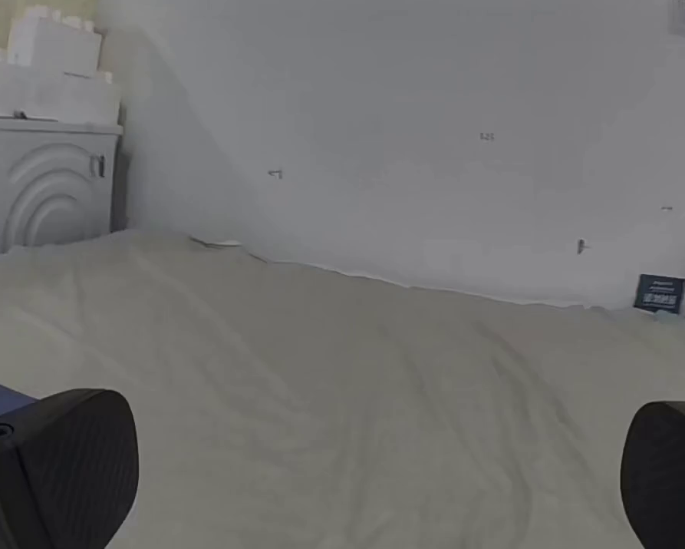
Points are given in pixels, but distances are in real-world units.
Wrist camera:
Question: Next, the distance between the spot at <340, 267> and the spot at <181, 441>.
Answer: 0.940 m

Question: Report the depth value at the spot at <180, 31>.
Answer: 1.343 m

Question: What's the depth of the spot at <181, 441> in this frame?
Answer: 0.480 m

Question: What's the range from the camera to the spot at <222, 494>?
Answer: 0.413 m

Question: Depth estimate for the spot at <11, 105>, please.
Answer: 0.924 m

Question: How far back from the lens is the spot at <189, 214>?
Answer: 1.483 m

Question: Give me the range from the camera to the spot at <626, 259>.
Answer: 1.145 m

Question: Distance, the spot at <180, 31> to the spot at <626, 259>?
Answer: 1.706 m

